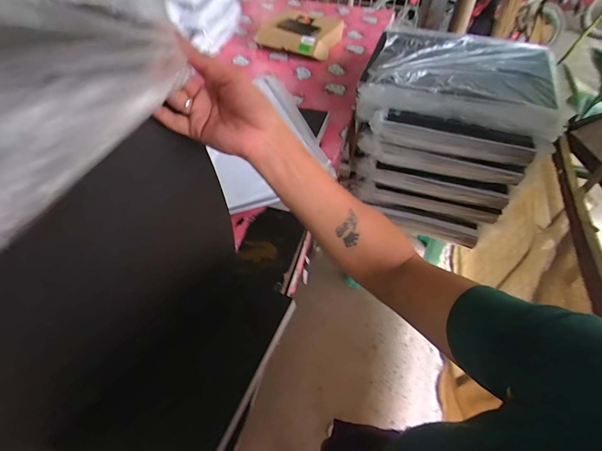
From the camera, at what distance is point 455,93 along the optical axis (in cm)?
90.5

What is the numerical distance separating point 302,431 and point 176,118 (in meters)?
1.41

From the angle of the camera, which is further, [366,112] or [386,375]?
[386,375]

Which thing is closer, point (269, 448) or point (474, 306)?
point (474, 306)

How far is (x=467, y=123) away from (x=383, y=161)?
0.825 feet

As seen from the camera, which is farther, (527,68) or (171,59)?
(527,68)

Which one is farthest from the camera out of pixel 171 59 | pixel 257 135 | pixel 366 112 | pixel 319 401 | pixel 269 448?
pixel 319 401

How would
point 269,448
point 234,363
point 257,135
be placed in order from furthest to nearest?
point 269,448 → point 234,363 → point 257,135

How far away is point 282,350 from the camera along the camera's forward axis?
4.864 ft

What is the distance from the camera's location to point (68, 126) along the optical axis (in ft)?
0.67

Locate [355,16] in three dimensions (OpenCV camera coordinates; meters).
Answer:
(0.280, -1.077, 1.719)

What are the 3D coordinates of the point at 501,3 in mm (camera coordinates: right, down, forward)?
(1012, -1121, 1679)

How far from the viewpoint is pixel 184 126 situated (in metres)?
0.34

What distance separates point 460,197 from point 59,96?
1072 mm

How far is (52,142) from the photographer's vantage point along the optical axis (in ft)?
0.65

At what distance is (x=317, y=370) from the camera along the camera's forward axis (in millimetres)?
1483

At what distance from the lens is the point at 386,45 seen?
43.77 inches

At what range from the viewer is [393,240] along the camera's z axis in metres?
0.40

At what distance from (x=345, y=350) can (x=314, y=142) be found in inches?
39.82

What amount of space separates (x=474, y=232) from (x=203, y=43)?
1184 millimetres

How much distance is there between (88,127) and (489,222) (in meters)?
1.21

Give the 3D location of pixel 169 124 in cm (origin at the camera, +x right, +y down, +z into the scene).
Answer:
(-13.1, -10.1, 33.2)

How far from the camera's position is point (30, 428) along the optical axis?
0.45 meters
